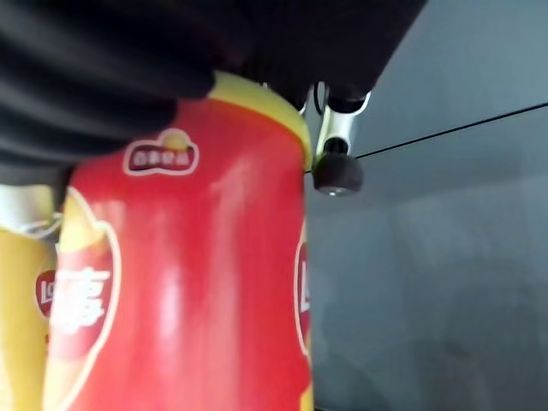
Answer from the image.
Question: At what distance from the camera does the spot at <23, 198> appear?
a: 92 millimeters
b: 63 millimeters
Answer: b

Question: need distance the spot at <302, 203> to the spot at <213, 293>
a: 10 millimeters
b: 35 millimeters
c: 19 millimeters
Answer: b

Question: Work out how far the spot at <386, 39> is from the camera's viewpoint.
a: 64 millimeters
b: 30 millimeters
c: 14 millimeters
d: 6 millimeters
Answer: a

